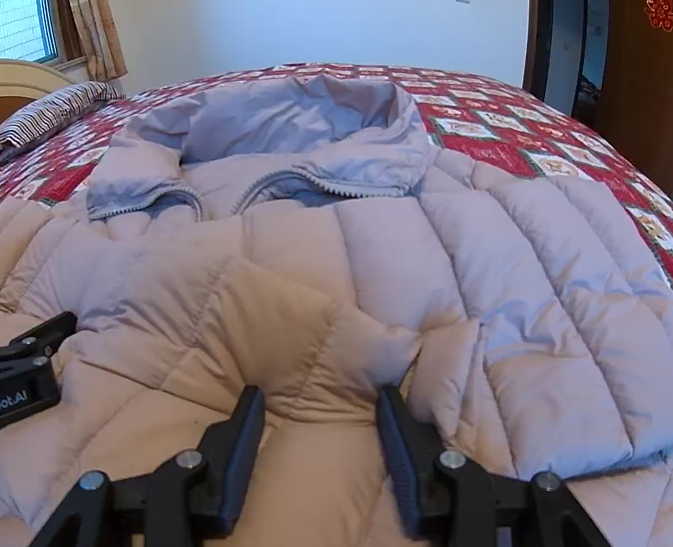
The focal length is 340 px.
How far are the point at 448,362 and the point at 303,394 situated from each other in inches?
1.94

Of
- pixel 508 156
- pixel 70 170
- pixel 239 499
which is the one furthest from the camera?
pixel 70 170

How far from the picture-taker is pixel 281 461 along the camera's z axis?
8.8 centimetres

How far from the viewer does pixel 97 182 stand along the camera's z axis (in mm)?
203

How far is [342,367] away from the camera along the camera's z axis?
0.108m

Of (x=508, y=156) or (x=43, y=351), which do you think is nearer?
(x=43, y=351)

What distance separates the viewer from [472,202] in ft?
0.539

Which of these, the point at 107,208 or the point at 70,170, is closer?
the point at 107,208

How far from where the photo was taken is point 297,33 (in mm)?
1583

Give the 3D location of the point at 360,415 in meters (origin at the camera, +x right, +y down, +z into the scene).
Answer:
(0.008, 0.047, 0.104)

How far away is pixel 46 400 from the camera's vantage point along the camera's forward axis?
0.083 metres

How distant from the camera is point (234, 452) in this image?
0.072 meters

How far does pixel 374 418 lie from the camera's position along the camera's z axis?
0.104 meters

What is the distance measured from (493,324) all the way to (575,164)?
1.239 ft

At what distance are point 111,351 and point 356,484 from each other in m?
0.102

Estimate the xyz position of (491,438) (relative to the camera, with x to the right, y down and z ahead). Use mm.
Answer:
(48, 48, 84)

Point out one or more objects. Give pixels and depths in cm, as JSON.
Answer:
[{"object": "red patterned quilt", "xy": [545, 130], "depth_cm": 44.8}]

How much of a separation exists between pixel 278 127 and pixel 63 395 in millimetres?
260
